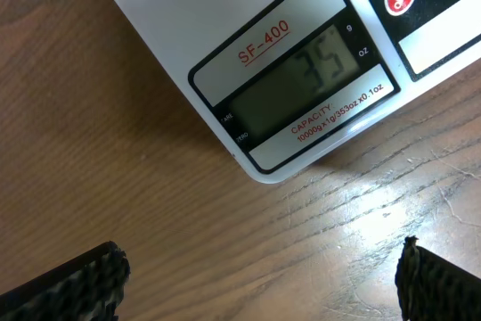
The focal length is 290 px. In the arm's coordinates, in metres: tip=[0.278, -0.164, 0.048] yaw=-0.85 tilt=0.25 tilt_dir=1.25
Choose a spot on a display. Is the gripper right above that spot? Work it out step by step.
Display: at (322, 65)
Going straight down, the gripper lands at: (276, 199)
Error right in the picture ≈ 0.018 m
Error up in the picture ≈ 0.066 m
Picture right, in the arm's axes = (cos(yaw), sin(yaw)) = (cos(-0.85), sin(-0.85)) = (0.660, -0.751)
Picture up, in the arm's axes = (-sin(yaw), cos(yaw)) = (0.751, 0.660)
Move = error right * picture right + error up * picture up = 0.018 * (0.660, -0.751) + 0.066 * (0.751, 0.660) = (0.061, 0.030) m
Target = tip + move = (0.278, -0.164) + (0.061, 0.030) = (0.339, -0.134) m
Length of the move = sqrt(0.061^2 + 0.030^2) = 0.068 m
Lined up (within 0.02 m)? 0.068 >= 0.02, so no
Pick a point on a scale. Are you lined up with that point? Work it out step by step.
Scale: at (292, 70)
Going straight down, the gripper lands at: (276, 199)
Error right in the picture ≈ 0.007 m
Error up in the picture ≈ 0.063 m
Picture right, in the arm's axes = (cos(yaw), sin(yaw)) = (cos(-0.85), sin(-0.85)) = (0.660, -0.751)
Picture up, in the arm's axes = (-sin(yaw), cos(yaw)) = (0.751, 0.660)
Move = error right * picture right + error up * picture up = 0.007 * (0.660, -0.751) + 0.063 * (0.751, 0.660) = (0.052, 0.036) m
Target = tip + move = (0.278, -0.164) + (0.052, 0.036) = (0.330, -0.128) m
Length of the move = sqrt(0.052^2 + 0.036^2) = 0.063 m
Lined up (within 0.02 m)? 0.063 >= 0.02, so no
